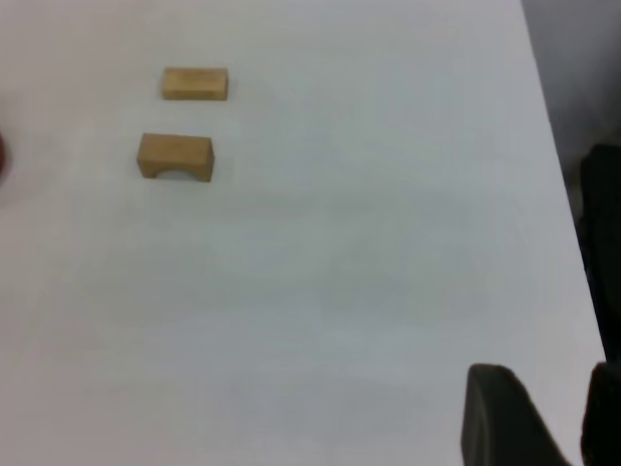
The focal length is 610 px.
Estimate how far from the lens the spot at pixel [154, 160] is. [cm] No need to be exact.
Approximately 54 cm
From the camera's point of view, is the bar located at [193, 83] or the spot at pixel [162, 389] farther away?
The bar located at [193, 83]
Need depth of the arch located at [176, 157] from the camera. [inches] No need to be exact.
Approximately 21 in
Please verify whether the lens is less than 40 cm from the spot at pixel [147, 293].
Nope
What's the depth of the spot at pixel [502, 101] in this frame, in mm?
Approximately 623 mm
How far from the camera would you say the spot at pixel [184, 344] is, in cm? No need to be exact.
Approximately 49 cm
